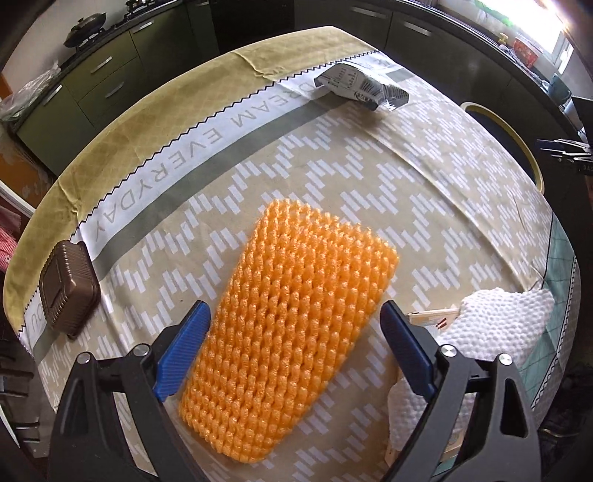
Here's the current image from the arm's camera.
Operator: I want to know how far point <125, 122> is from the camera. Tell me briefly.
Robot: 15.9 centimetres, roughly.
Operator: What depth does the camera see the small cardboard box at <430, 318> at? Tell me briefly.
Robot: The depth is 10.4 centimetres.
Operator: How far from the silver wrapper at <361, 86> is the small cardboard box at <430, 318>? Tell me briefly.
Robot: About 19.1 centimetres apart.
Operator: Point <316, 162> nearer to the lens than point <399, 313>? Reply YES or NO.
Robot: NO
Operator: Say how far point <481, 327> is from point <399, 313>. Tell me briefly.
Robot: roughly 5.1 centimetres
Operator: How much distance separates the camera from the silver wrapper at <361, 86>? Tell me briefly.
Robot: It's about 16.3 centimetres away.
Operator: In terms of depth, which comes first from the camera: point <440, 89> or point <391, 202>? Tell me briefly.
Robot: The nearer one is point <391, 202>.
Operator: Looking at this photo, what's the depth of point <481, 327>? Tell me briefly.
Robot: 8.2 centimetres, roughly.
